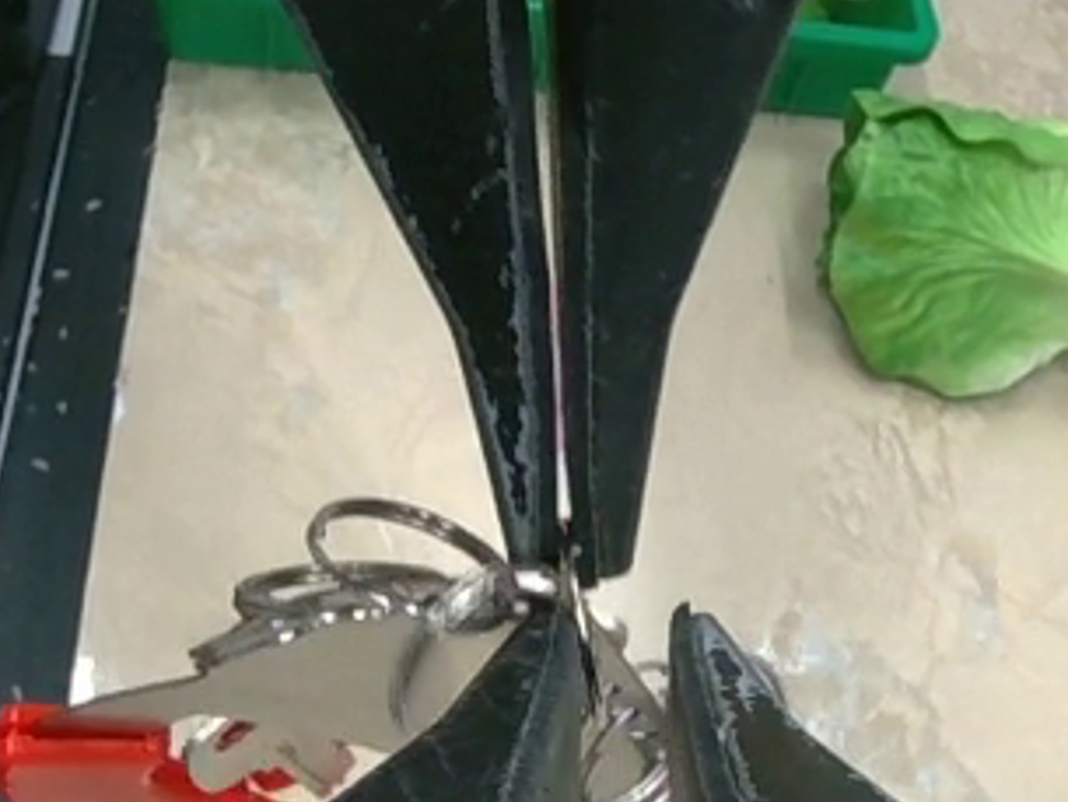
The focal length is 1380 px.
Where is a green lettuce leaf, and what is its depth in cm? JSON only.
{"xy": [1020, 243], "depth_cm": 57.3}
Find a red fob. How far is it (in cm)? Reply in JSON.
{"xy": [117, 786], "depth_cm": 17.6}
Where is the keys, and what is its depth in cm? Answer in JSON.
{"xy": [302, 649], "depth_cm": 15.7}
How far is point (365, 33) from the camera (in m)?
0.100
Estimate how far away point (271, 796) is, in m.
0.183
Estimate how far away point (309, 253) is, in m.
0.589
